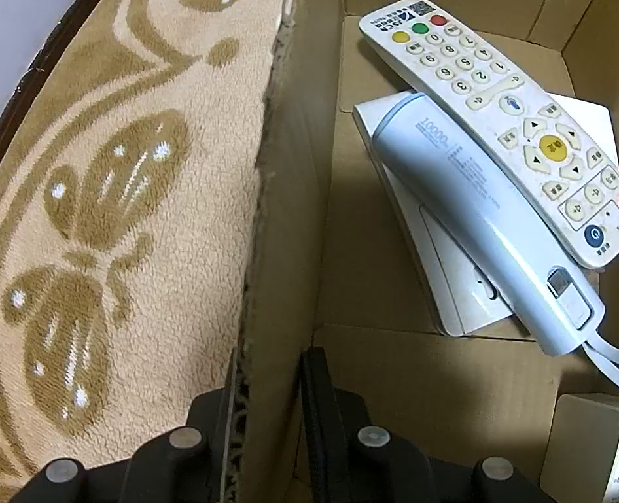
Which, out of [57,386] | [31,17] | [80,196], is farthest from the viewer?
[31,17]

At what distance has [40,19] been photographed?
769 mm

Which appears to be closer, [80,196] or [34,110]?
[80,196]

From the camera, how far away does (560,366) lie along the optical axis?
0.146 m

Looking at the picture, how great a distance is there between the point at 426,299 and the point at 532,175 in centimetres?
6.4

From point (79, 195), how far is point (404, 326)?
0.660ft

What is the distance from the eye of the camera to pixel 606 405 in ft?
0.339

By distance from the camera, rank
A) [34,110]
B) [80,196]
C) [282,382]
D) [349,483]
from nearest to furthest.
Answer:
[349,483]
[282,382]
[80,196]
[34,110]

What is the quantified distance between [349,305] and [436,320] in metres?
0.036

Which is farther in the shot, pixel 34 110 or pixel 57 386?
pixel 34 110

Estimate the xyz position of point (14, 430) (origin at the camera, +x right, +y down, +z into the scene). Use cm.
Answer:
(-18.1, 11.3, 18.4)

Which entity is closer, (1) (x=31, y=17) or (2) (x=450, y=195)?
(2) (x=450, y=195)

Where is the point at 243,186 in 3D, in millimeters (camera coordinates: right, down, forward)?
(-32, -32, 195)

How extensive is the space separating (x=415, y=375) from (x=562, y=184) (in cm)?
9.1

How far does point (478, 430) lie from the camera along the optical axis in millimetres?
143

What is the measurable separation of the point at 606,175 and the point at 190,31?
0.260m

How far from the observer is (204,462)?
7.1 cm

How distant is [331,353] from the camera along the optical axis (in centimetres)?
15.7

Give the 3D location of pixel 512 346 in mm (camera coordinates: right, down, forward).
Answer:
(85, 39, 150)

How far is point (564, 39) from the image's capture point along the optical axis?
0.570 ft

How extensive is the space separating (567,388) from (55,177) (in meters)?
0.316

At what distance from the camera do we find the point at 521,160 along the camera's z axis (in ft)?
0.406

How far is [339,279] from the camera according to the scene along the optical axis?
16.3 cm
